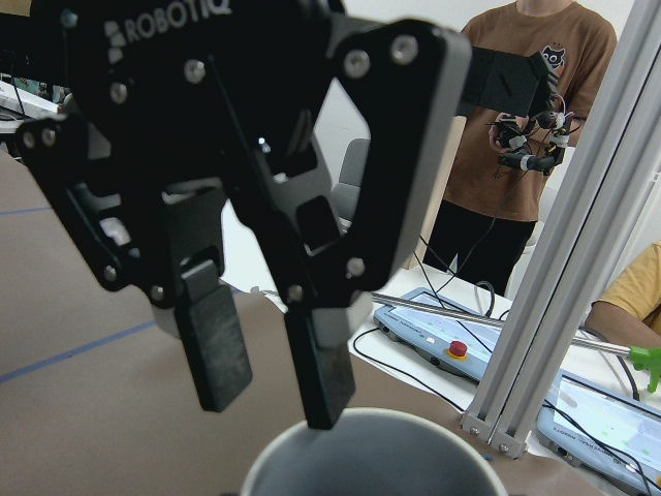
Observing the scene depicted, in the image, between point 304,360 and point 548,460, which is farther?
point 548,460

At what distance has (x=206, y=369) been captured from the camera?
151 mm

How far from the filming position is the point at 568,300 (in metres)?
0.445

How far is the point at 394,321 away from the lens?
0.889 meters

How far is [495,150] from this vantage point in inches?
57.70

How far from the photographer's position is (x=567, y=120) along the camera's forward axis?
1.069 metres

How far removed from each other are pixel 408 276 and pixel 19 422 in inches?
35.54

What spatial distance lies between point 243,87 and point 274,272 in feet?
0.161

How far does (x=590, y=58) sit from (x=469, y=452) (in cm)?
154.2

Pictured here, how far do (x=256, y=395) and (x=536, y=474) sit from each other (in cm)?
30.2

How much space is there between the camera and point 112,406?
0.454 meters

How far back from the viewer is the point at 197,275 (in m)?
0.146

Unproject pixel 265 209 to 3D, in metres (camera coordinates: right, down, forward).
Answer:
(-0.018, -0.010, 0.127)

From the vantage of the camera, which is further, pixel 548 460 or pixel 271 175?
pixel 548 460

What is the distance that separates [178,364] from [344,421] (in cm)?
40.4

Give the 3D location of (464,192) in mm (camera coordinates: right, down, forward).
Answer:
(424, -172, 1528)

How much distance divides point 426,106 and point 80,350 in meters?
0.528

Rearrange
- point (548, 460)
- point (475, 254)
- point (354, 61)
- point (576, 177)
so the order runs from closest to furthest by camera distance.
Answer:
point (354, 61) → point (576, 177) → point (548, 460) → point (475, 254)

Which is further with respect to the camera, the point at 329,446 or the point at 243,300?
the point at 243,300

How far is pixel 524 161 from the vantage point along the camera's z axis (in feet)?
4.288

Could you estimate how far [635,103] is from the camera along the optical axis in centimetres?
38.8

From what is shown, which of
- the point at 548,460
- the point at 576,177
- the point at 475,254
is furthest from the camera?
the point at 475,254

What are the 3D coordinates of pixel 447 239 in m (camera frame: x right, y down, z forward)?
(0.386, -0.024, 1.591)
